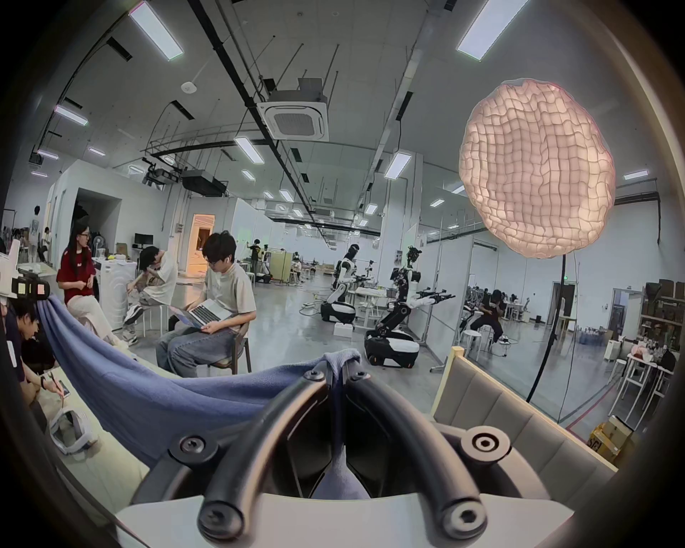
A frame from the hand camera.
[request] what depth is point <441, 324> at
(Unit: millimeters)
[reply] The distance between the lens and point <441, 324> is 2679 mm.
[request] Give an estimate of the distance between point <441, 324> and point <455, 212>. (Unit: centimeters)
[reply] Taking depth into account, point <441, 324> and point <455, 212> are 570.1 cm apart.
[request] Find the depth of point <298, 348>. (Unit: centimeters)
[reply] Seen from the camera, point <298, 348> lies at a depth of 260.6 cm.
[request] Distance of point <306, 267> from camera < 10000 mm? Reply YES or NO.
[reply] YES
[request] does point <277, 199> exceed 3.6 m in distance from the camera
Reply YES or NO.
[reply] YES
